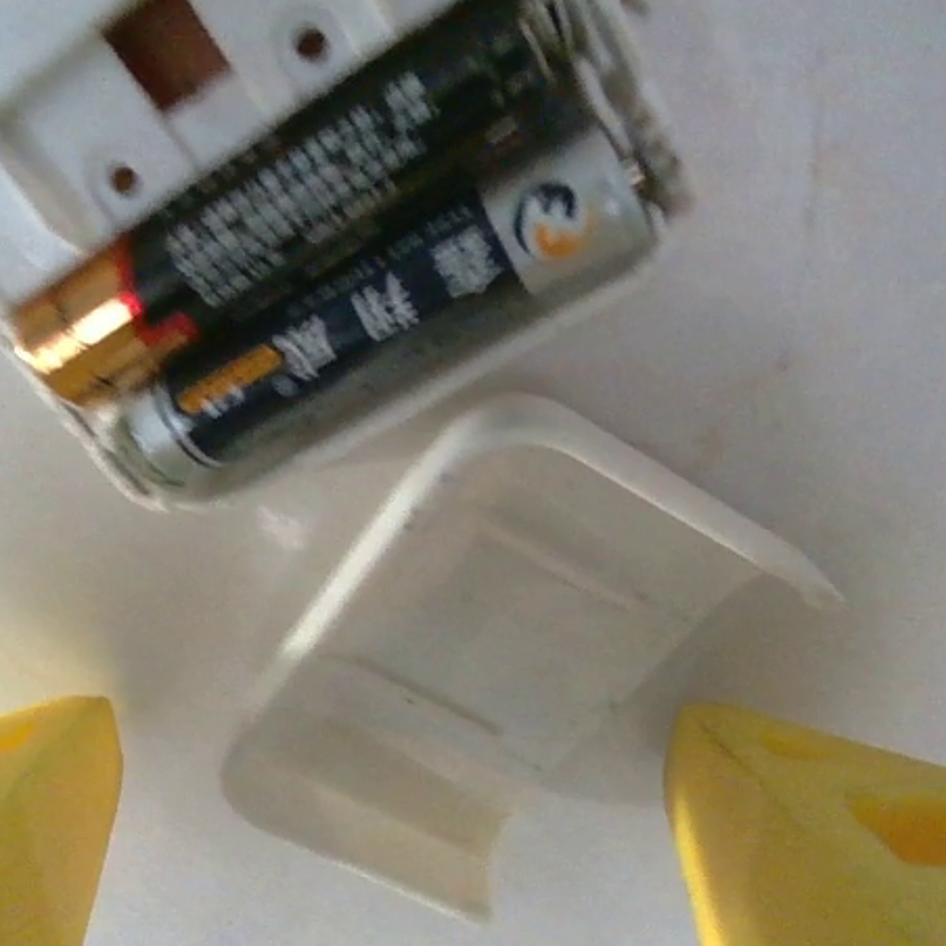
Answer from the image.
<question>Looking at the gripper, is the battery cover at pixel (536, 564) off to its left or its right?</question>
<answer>That's right.</answer>
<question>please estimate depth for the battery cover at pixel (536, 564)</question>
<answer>Estimated at 83 millimeters.</answer>
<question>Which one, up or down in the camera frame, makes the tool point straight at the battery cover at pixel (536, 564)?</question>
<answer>Camera frame says up.</answer>
